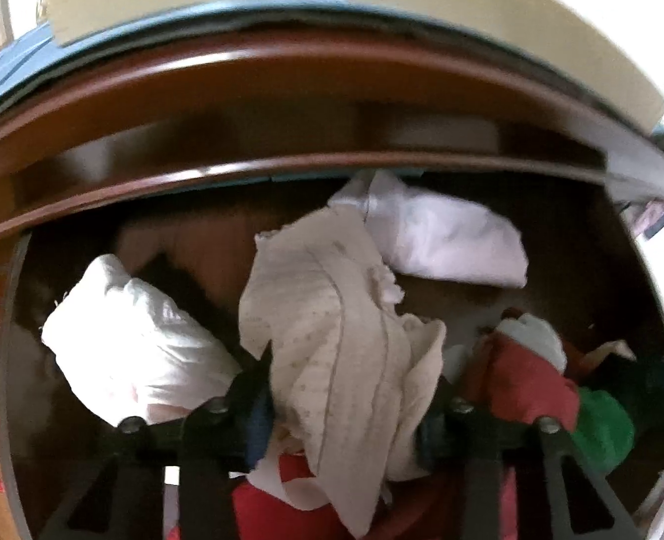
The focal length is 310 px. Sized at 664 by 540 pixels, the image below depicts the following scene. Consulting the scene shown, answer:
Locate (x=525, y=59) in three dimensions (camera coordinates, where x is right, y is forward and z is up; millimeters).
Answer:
(74, 78, 81)

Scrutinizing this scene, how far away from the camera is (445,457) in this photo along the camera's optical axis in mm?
63

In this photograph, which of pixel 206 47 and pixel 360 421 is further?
pixel 360 421

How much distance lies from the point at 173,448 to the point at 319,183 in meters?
0.206

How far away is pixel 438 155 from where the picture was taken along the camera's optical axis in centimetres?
11.6

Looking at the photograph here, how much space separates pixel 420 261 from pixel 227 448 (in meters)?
0.165

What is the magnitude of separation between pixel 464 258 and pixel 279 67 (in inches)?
6.91

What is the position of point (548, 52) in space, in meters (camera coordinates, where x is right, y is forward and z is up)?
(0.091, 0.079, 0.093)

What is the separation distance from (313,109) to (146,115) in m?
0.049

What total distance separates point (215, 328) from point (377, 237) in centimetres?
11.5

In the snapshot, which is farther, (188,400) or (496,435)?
(188,400)

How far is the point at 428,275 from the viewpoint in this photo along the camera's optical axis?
0.199 meters

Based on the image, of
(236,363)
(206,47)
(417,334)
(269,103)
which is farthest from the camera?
(236,363)

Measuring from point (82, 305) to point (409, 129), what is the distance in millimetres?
159

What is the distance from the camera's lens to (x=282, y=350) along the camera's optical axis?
93 millimetres

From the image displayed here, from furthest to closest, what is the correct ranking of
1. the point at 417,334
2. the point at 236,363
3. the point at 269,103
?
1. the point at 236,363
2. the point at 417,334
3. the point at 269,103

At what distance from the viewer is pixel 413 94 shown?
0.076 metres

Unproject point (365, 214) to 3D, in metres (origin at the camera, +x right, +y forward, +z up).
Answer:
(0.022, 0.195, 0.036)

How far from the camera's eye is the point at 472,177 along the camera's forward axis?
26.1 centimetres

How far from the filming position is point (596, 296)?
0.197 metres

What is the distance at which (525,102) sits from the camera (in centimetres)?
7.9

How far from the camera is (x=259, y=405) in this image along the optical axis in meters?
0.078
